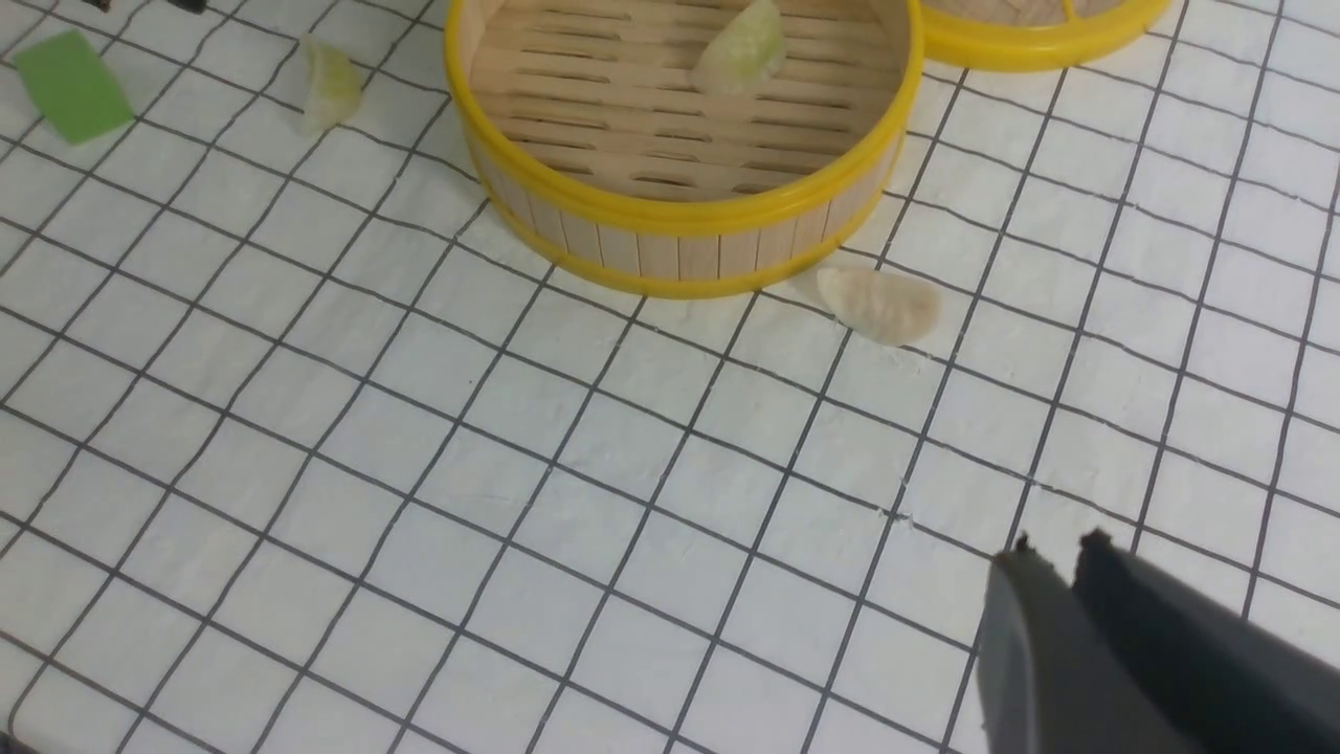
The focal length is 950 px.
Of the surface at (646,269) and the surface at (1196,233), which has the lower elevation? The surface at (1196,233).
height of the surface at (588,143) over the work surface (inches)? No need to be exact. 1 inch.
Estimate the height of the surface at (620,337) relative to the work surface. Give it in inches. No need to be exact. 0 inches.
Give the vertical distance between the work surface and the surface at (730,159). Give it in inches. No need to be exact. 1 inch.
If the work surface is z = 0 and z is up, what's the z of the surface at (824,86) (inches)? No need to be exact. 1 inch.
